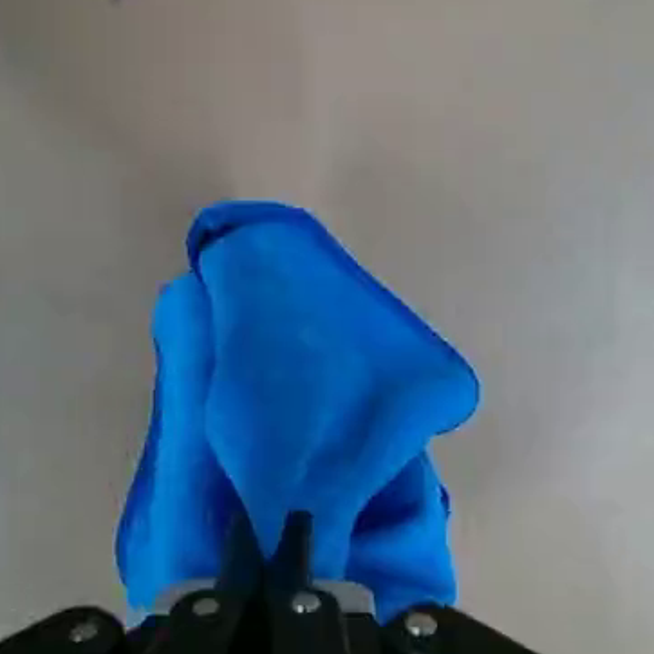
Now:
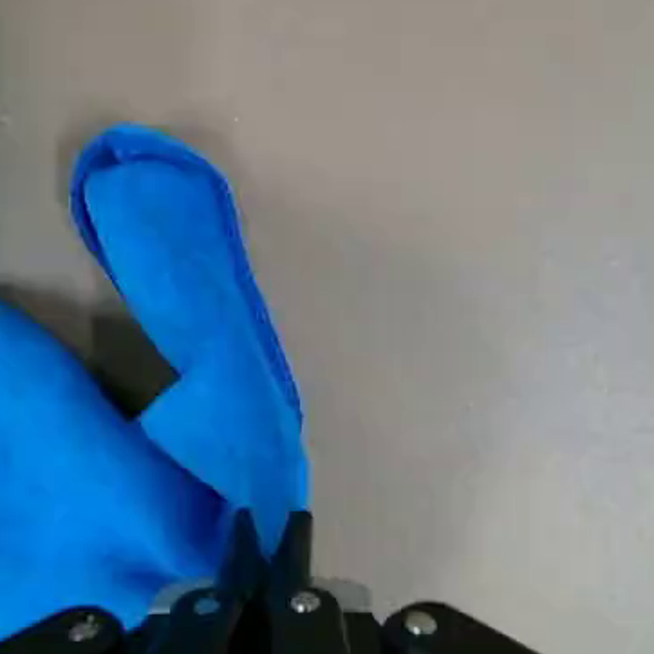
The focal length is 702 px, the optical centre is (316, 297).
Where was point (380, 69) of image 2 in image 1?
[431, 77]
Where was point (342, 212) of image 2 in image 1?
[415, 184]
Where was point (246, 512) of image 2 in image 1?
on the gripper
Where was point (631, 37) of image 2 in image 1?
[611, 31]
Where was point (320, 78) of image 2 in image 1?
[389, 89]
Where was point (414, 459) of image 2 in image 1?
[486, 357]
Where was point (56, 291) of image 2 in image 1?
hidden
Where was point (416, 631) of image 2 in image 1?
on the gripper
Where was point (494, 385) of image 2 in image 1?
[538, 297]
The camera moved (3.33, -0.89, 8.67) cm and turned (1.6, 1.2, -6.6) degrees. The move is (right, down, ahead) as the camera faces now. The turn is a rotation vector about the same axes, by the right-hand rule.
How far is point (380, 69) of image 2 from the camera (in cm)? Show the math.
Match in image 1: (431, 77)
Lens distortion: small
With the camera's turn undone = (431, 77) rotated by (-1.6, -1.2, 6.6) degrees = (438, 113)
Shift in x = 438 − 380 = 58 px
Pixels from centre = 438 − 316 = 122 px
Depth = (focal length × move right − pixels from centre × move ahead) ÷ shift = (702 × 3.33 − 122 × 8.67) ÷ 58 = (2337.66 − 1057.74) ÷ 58 = 1279.92 ÷ 58 = 22.1 cm
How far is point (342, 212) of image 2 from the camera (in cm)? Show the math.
Match in image 1: (415, 184)
Lens distortion: small
With the camera's turn undone = (415, 184) rotated by (-1.6, -1.2, 6.6) degrees = (411, 215)
Shift in x = 411 − 342 = 69 px
Pixels from centre = 411 − 316 = 95 px
Depth = (focal length × move right − pixels from centre × move ahead) ÷ shift = (702 × 3.33 − 95 × 8.67) ÷ 69 = (2337.66 − 823.65) ÷ 69 = 1514.01 ÷ 69 = 21.9 cm
